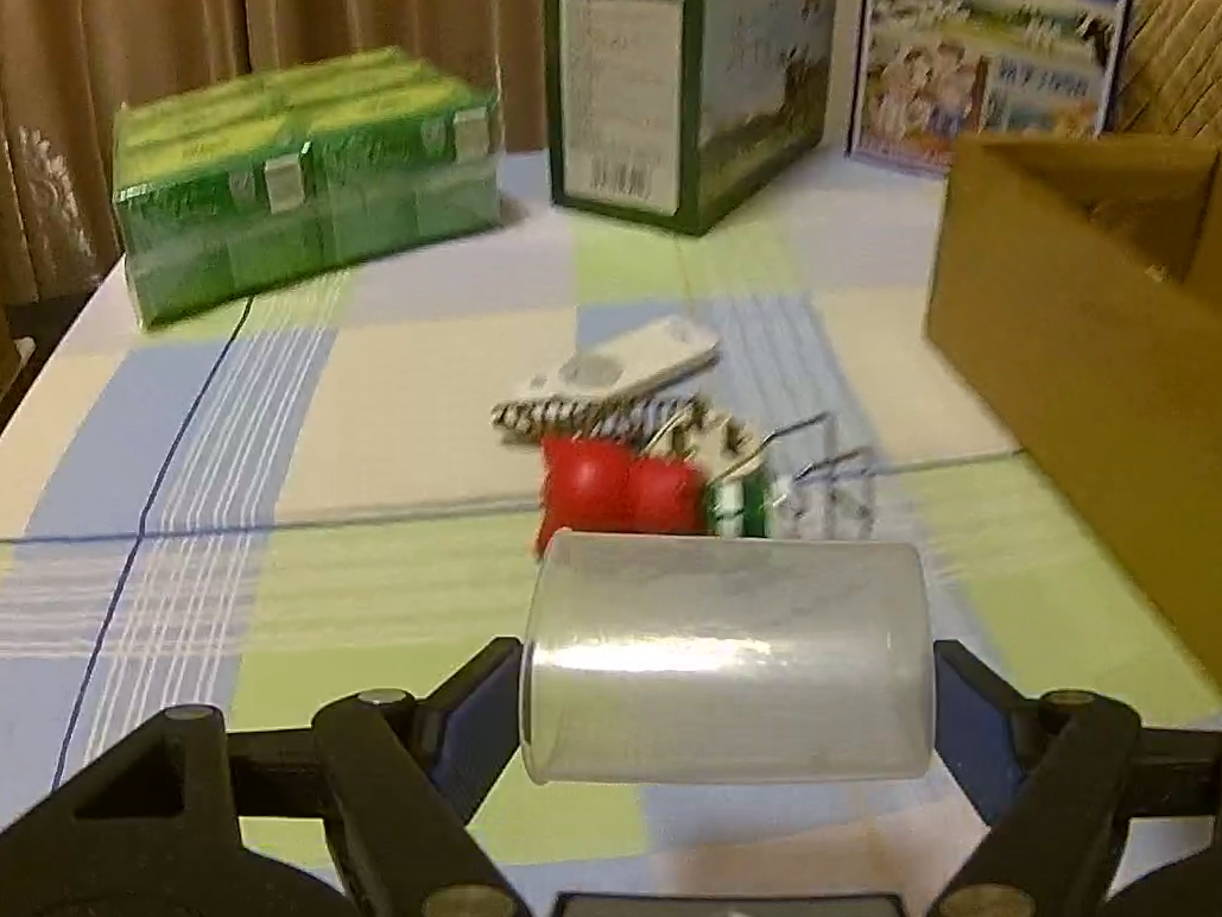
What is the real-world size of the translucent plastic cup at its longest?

6.6 cm

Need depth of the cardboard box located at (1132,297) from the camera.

32.6 cm

